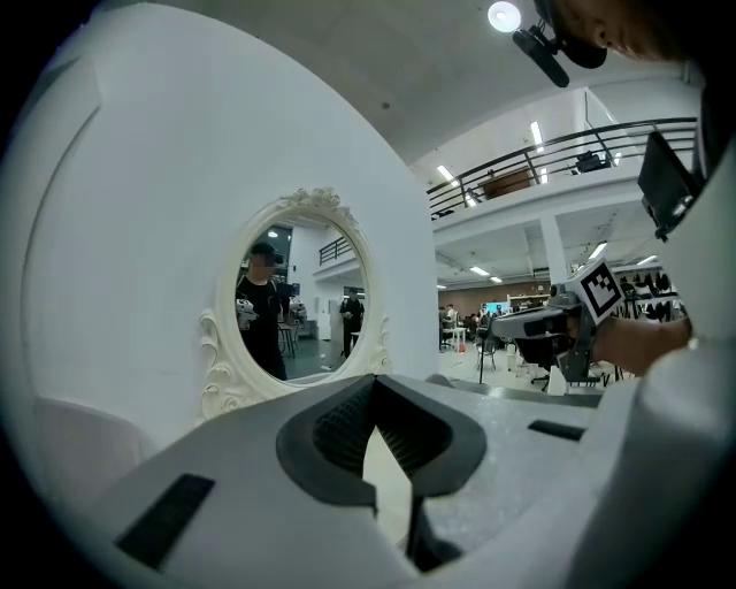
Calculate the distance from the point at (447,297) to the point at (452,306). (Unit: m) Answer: about 0.36 m
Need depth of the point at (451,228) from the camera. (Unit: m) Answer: about 2.81 m
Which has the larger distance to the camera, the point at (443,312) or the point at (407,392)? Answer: the point at (443,312)
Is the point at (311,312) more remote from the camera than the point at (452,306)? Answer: no
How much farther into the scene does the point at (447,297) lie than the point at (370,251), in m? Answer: about 4.83 m
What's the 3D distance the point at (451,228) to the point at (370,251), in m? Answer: about 2.74 m
